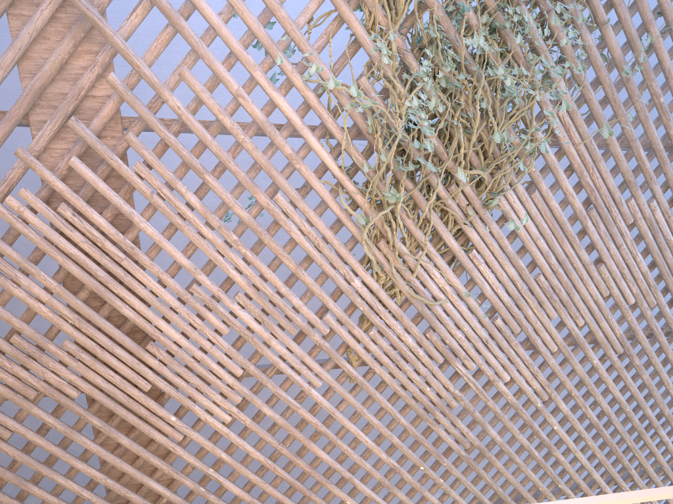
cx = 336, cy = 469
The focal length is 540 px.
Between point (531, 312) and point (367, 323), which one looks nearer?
point (367, 323)

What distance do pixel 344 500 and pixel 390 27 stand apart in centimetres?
160

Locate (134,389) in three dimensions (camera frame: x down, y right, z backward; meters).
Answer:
(-0.27, -0.67, -1.80)

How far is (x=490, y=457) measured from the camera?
7.95 feet

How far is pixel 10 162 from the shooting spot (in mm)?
2706

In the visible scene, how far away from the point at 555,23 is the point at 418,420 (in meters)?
1.42

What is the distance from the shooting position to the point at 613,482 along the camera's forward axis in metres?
2.85

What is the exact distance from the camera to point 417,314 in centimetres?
212

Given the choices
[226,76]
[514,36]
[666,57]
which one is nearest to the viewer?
[226,76]

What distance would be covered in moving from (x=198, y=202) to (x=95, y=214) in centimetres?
30

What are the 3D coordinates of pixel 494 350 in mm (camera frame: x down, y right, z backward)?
(-486, 649, -2220)

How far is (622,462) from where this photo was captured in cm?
274

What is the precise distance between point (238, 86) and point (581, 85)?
47.5 inches

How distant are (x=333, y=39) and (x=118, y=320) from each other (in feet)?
7.02

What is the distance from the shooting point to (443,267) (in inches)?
78.8

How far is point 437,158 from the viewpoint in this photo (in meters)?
1.88

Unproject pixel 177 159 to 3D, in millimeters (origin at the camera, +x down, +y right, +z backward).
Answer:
(-1642, -840, -2861)

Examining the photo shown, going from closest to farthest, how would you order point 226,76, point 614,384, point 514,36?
point 226,76 < point 514,36 < point 614,384

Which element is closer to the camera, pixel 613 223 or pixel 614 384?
pixel 613 223

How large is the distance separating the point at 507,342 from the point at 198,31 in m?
2.19

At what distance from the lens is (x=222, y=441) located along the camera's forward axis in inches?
139

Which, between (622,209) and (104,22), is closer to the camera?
(104,22)

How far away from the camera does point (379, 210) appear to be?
75.0 inches
